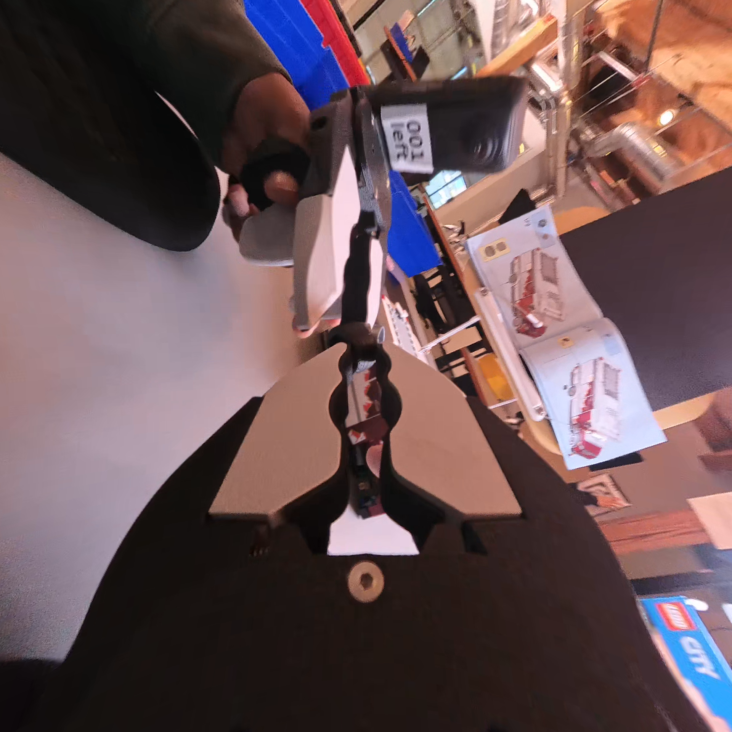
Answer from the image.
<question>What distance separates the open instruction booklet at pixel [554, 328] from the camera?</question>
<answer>Around 17.6 inches.</answer>
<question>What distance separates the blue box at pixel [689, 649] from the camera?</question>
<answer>Around 15.4 inches.</answer>
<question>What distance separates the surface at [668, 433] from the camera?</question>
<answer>Around 153.7 inches.</answer>
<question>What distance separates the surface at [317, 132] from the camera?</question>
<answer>Around 5.4 inches.</answer>
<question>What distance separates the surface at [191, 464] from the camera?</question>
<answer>Around 2.9 inches.</answer>
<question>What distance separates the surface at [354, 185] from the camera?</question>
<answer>Around 6.2 inches.</answer>
